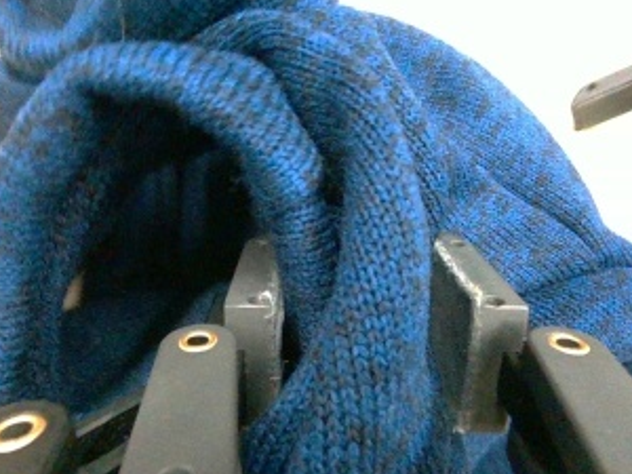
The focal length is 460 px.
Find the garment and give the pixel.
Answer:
(363, 146)

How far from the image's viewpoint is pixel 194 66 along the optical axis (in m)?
0.075

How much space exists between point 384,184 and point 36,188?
0.058 m

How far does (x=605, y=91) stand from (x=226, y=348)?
0.697 feet

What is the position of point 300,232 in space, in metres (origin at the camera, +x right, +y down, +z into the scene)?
(-0.003, -0.001, 0.078)

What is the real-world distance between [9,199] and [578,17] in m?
0.307

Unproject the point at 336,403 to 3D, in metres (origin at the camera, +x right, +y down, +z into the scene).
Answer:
(0.003, 0.024, 0.065)

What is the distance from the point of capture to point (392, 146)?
0.075 meters

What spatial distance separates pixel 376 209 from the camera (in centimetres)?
7.2

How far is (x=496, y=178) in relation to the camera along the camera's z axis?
11.5 centimetres

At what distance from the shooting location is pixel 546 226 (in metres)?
0.106

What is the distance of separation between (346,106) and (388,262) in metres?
0.027

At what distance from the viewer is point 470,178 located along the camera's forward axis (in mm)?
108

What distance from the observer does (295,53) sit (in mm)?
77

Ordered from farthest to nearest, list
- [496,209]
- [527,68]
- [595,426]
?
[527,68] → [496,209] → [595,426]

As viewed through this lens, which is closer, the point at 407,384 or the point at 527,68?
the point at 407,384

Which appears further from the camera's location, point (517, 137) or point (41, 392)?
point (517, 137)

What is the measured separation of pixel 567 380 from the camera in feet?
0.203
